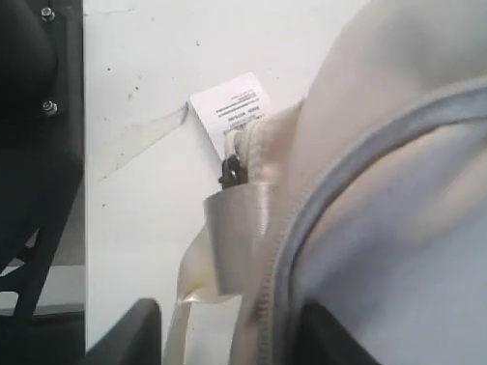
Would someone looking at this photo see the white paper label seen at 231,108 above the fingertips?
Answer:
Yes
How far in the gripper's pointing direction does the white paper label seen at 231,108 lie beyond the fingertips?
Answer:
Approx. 0.215 meters
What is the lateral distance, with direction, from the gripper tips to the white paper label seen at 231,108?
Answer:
Right by 0.003 meters
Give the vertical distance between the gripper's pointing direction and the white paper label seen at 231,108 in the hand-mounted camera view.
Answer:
Up by 0.026 meters
